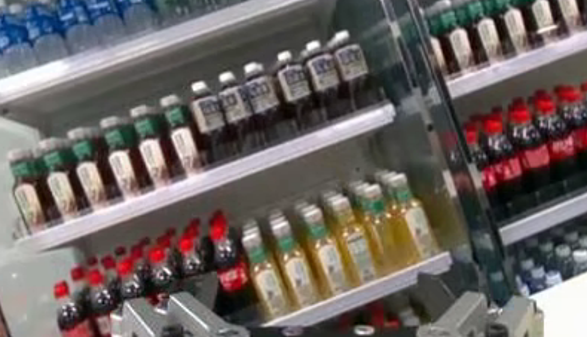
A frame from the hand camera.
<question>What's the camera's distance to the spot at pixel (147, 101)?
1: 94.2 centimeters 2: 66.2 centimeters 3: 133.9 centimeters</question>
<answer>3</answer>
<question>What's the camera's distance to the spot at pixel (198, 221)?
1: 226.6 centimeters 2: 127.6 centimeters 3: 71.9 centimeters 4: 40.5 centimeters</question>
<answer>2</answer>
<question>What's the camera's distance to the spot at pixel (477, 155)?
1: 675.0 centimeters 2: 203.6 centimeters 3: 111.9 centimeters 4: 370.8 centimeters</question>
<answer>3</answer>
